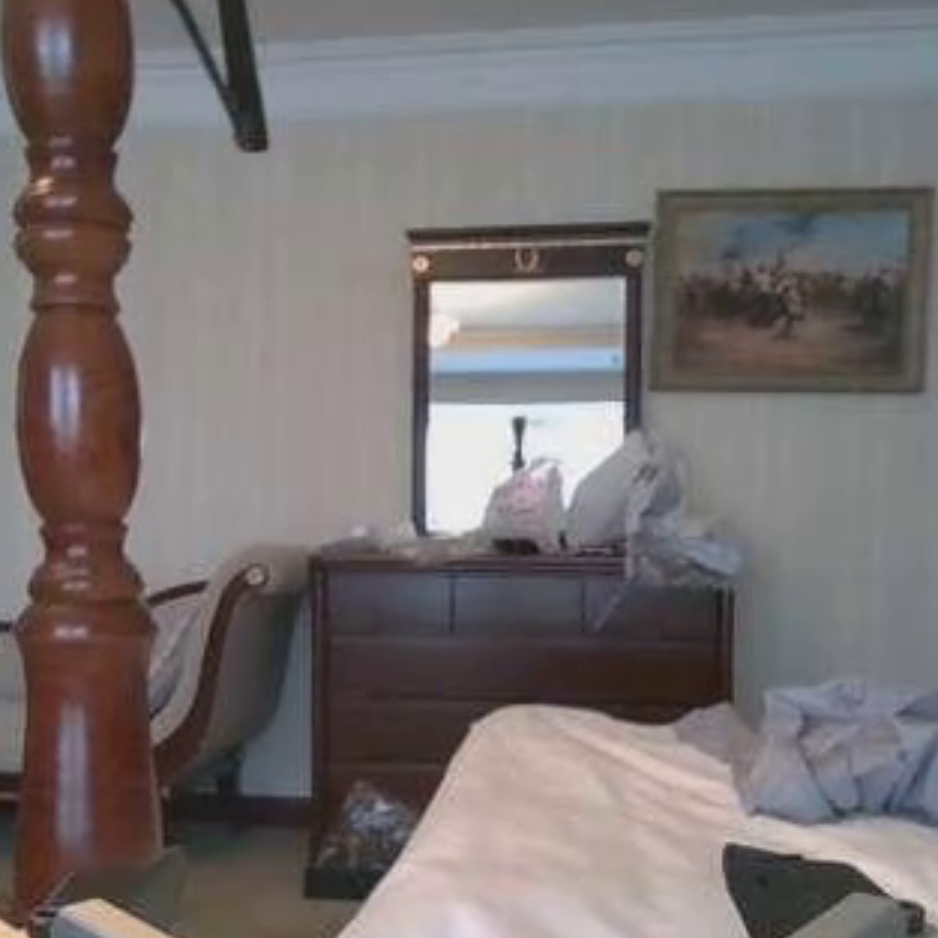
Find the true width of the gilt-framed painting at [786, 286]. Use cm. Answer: 80.5 centimetres
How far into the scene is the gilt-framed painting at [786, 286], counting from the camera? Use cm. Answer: 358.2 centimetres
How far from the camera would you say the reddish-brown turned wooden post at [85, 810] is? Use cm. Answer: 75.0 centimetres
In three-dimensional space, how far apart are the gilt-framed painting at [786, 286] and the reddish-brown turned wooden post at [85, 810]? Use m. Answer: 3.333 metres
